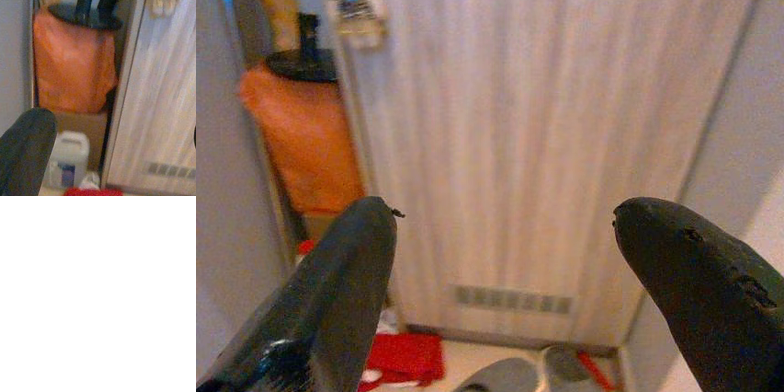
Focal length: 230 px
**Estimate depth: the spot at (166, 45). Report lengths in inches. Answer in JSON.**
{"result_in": 20.5}

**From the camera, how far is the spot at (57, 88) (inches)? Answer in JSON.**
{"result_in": 29.2}

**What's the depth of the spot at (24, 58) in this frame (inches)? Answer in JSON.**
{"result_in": 27.5}

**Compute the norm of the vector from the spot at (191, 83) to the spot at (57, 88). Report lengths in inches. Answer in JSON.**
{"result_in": 16.0}

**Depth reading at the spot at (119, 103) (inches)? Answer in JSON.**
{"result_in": 24.8}

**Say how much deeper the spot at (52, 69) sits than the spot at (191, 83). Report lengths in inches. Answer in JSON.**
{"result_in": 4.6}

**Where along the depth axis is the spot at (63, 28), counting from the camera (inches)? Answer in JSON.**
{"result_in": 24.9}

